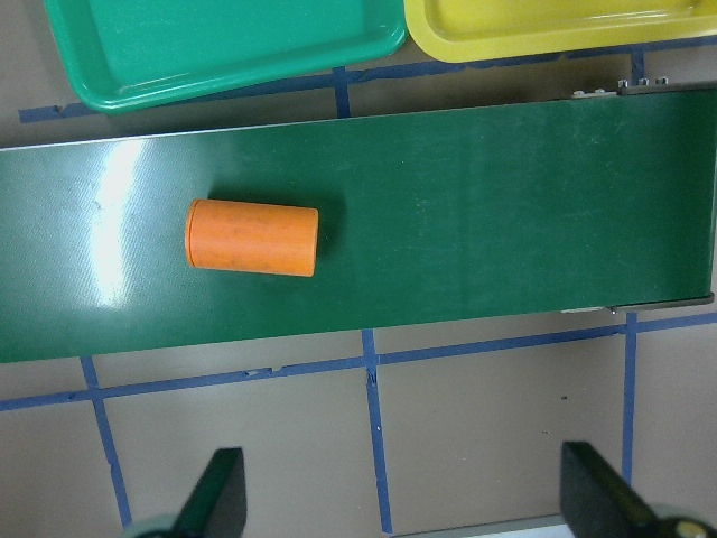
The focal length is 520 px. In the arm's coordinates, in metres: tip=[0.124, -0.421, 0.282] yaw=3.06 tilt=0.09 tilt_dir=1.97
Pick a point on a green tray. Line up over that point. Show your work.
Green tray: at (132, 55)
Going straight down, the gripper lands at: (365, 293)
Error right in the picture ≈ -0.168 m
Error up in the picture ≈ 0.176 m
Picture right, in the arm's axes = (cos(yaw), sin(yaw)) = (cos(3.06), sin(3.06)) = (-0.997, 0.082)
Picture up, in the arm's axes = (-sin(yaw), cos(yaw)) = (-0.082, -0.997)
Move = error right × picture right + error up × picture up = -0.168 × (-0.997, 0.082) + 0.176 × (-0.082, -0.997) = (0.153, -0.189) m
Goal = tip + move = (0.124, -0.421) + (0.153, -0.189) = (0.277, -0.610) m
Length of the move = √(0.153² + (-0.189)²) = 0.243 m
Lined up already (within 0.02 m)? 0.243 ≥ 0.02, so no
